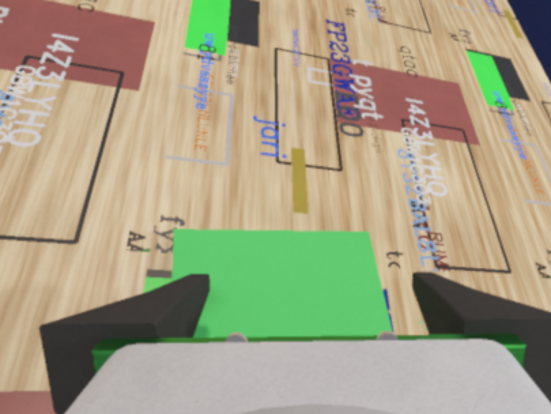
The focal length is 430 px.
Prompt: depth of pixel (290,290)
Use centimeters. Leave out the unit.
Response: 19.5

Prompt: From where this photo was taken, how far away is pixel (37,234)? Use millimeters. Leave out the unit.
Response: 198

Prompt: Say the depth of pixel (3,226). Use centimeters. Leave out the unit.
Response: 19.7

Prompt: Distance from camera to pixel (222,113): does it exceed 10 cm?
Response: yes

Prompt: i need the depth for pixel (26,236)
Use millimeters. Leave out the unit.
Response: 197

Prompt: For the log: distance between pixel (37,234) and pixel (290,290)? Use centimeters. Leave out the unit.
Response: 11.2

